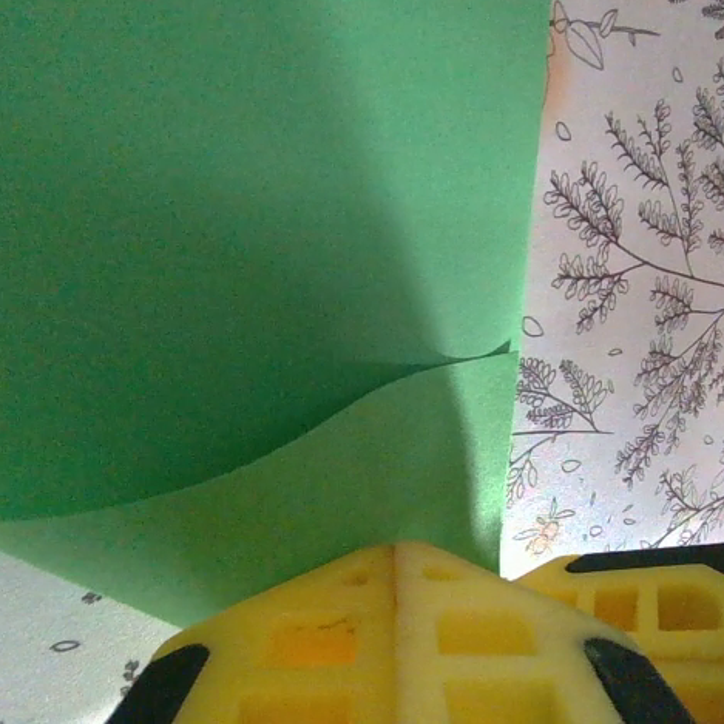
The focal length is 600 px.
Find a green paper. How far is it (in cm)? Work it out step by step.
Position in the image: (408, 465)
Edges: (15, 554), (505, 460)
Span in pixels = √((505 - 15)² + (554 - 460)²) = 499 px
Real span ≈ 8.0 cm
Depth = focal length · real span / span in pixels = 600 · 8.0 / 499 = 9.6 cm
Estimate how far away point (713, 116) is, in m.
0.138
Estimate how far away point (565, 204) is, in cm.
11.6
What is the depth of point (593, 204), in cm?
12.1
